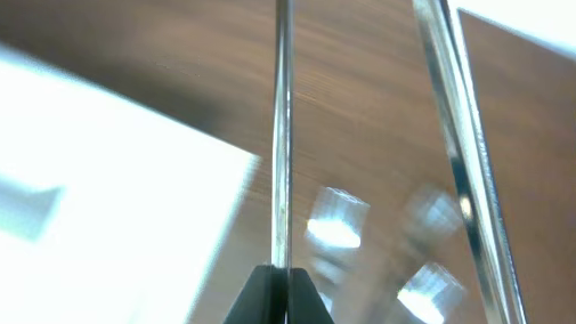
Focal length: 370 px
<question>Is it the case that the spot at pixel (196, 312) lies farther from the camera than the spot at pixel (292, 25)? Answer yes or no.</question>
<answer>no</answer>
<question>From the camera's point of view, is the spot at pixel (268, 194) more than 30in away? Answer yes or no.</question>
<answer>no</answer>
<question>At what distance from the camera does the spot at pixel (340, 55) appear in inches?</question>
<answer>roughly 13.2in</answer>
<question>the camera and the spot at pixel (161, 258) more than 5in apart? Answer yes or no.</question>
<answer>yes</answer>
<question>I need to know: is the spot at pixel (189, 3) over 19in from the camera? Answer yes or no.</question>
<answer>no</answer>
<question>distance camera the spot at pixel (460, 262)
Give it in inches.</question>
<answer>roughly 12.9in</answer>
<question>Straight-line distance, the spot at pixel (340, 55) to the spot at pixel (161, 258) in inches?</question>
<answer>roughly 9.1in</answer>
